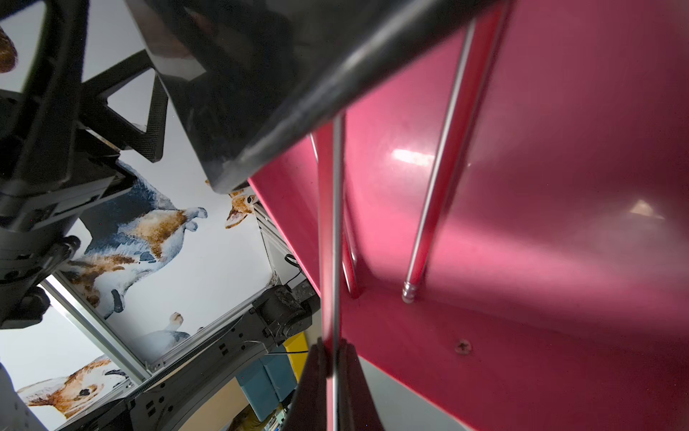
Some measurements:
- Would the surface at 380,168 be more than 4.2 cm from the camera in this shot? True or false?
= True.
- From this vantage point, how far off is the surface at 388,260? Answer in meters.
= 0.136
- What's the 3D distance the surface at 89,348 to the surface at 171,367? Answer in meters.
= 0.185
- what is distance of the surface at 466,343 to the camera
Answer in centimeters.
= 10.4
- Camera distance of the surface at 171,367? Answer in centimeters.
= 64.5
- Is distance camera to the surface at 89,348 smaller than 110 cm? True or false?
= True.
